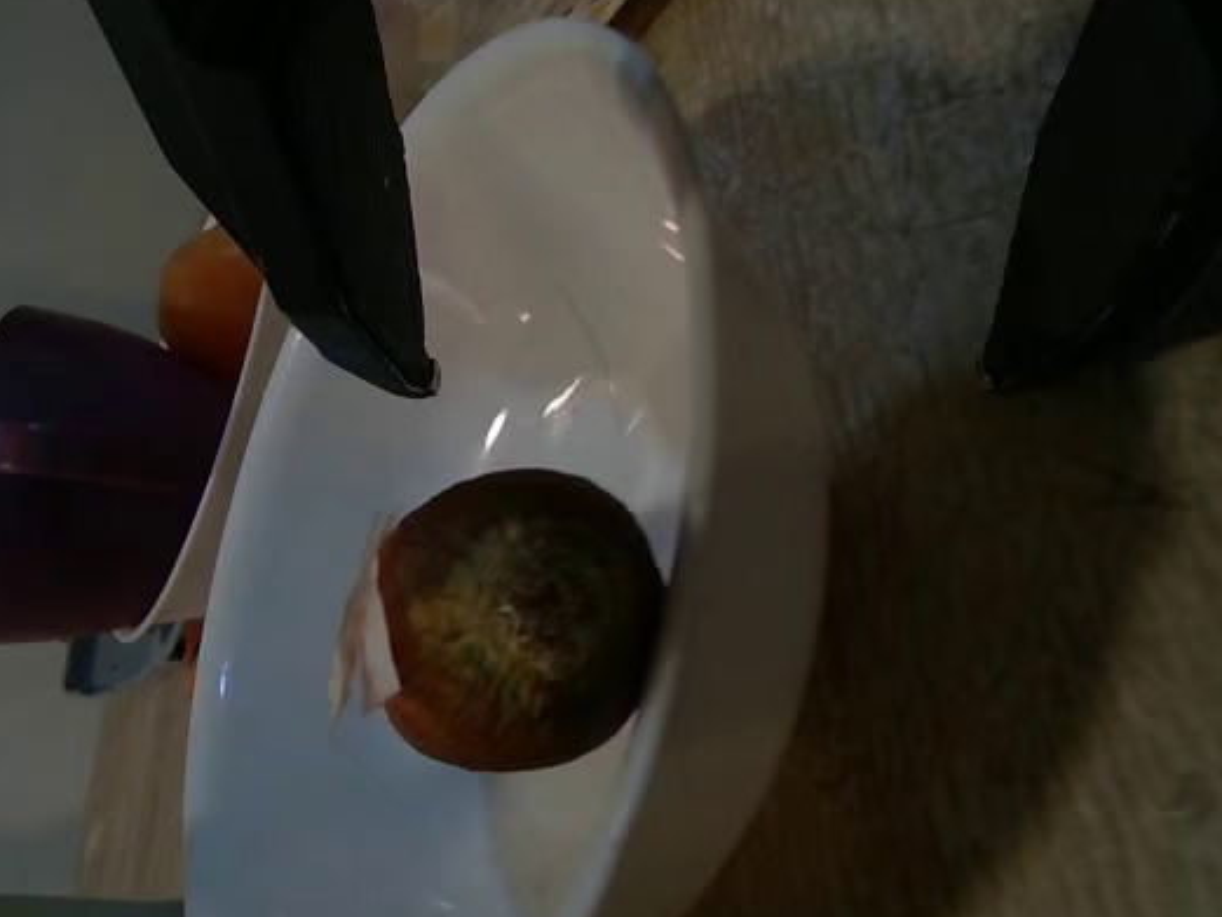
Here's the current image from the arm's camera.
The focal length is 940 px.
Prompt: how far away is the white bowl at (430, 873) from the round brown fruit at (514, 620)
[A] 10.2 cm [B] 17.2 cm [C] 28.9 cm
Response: A

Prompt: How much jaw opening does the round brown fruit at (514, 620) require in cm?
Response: 2.4 cm.

